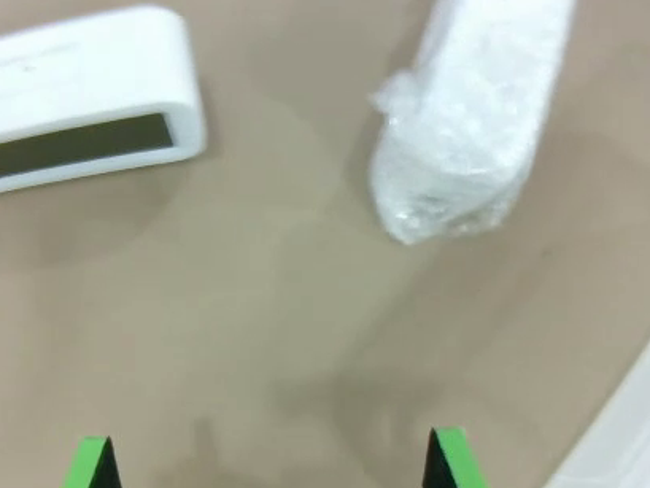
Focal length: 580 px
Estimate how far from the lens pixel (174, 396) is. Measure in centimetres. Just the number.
26.8
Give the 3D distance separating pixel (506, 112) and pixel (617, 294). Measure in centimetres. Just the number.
14.6
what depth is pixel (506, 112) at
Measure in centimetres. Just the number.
22.8
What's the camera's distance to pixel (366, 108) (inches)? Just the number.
12.0
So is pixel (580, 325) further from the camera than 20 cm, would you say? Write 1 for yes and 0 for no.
1
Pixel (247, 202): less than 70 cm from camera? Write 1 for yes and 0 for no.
1
